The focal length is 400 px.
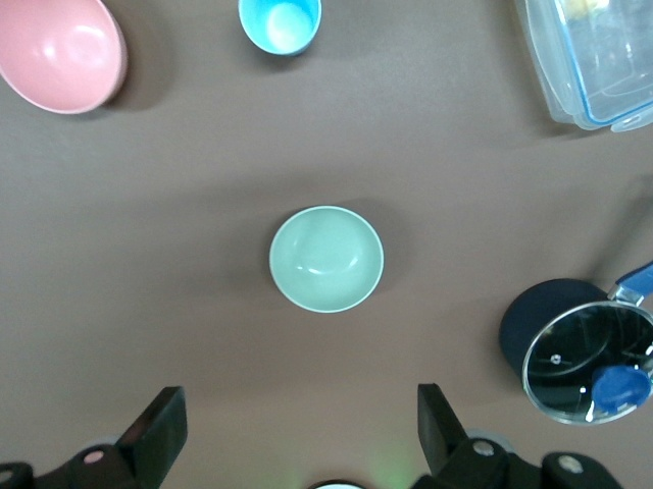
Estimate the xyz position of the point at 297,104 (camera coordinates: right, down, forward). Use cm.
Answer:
(-3.7, -16.7, 46.4)

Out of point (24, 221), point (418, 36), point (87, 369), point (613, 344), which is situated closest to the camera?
point (418, 36)

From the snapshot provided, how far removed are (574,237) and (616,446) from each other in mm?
366

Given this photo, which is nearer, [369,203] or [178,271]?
[369,203]

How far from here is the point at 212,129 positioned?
0.474 meters

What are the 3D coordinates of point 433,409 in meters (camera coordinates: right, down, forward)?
(0.034, 0.053, 0.127)

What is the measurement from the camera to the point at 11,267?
0.534 metres

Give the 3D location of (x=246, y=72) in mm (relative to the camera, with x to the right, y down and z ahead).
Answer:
(-95, -200, 453)

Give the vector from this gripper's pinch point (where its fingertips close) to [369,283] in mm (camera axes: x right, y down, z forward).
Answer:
(62, -12, 332)

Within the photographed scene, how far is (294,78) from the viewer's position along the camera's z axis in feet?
1.492

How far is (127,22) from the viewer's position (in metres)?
0.439

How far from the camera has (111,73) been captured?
0.442 meters

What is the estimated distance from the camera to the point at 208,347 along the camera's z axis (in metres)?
0.569

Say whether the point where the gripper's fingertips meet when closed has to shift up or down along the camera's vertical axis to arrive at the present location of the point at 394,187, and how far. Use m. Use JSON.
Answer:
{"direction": "up", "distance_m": 0.132}

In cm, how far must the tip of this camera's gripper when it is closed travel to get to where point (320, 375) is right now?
43.7

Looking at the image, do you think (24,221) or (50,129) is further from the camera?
(24,221)

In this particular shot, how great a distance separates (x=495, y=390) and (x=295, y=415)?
303 millimetres

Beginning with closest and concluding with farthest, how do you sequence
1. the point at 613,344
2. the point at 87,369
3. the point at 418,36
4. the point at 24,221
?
the point at 418,36 → the point at 613,344 → the point at 24,221 → the point at 87,369

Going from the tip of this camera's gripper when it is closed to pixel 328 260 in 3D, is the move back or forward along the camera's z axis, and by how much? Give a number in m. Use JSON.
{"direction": "forward", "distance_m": 0.355}

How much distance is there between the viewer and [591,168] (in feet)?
1.575

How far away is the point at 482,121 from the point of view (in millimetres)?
466

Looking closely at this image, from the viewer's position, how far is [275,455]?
0.629 metres

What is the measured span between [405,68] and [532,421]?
545 mm

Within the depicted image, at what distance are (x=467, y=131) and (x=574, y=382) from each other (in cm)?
34.4

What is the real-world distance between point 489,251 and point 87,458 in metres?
0.499

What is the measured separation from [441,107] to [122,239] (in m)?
0.436
